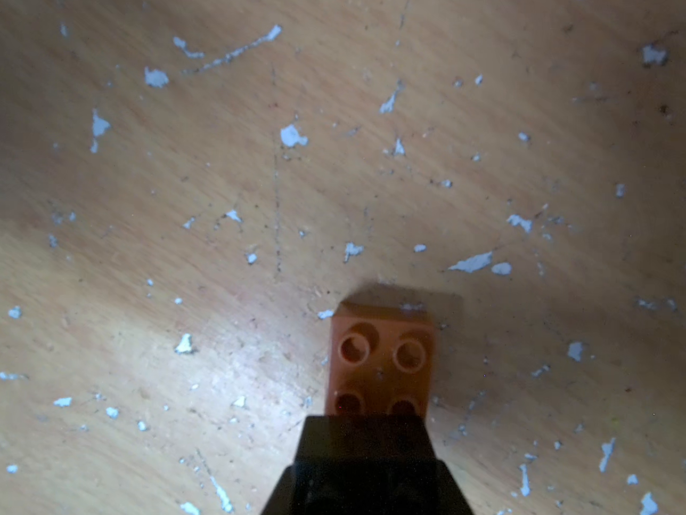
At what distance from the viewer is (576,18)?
0.116m

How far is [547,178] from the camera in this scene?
11.9 centimetres

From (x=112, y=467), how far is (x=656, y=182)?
21.7 cm

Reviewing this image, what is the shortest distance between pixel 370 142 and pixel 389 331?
0.060 meters

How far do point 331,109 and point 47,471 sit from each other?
0.553 feet

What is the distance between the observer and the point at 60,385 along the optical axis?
0.136 meters

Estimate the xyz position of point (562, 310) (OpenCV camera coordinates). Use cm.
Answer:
(7.5, 1.7, 12.0)

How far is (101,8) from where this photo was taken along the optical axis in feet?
0.419

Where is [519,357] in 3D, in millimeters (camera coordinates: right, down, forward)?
(62, 33, 122)

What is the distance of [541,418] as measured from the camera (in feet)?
0.403

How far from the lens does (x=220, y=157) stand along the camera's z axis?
0.127m

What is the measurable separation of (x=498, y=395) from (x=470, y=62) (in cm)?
10.6

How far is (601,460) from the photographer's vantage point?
122mm

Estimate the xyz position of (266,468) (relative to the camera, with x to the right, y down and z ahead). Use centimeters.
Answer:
(-2.9, 7.4, 13.2)

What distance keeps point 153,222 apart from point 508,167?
124 millimetres

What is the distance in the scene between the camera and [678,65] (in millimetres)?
114

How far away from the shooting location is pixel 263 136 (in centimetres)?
12.6

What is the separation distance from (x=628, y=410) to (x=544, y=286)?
0.169ft
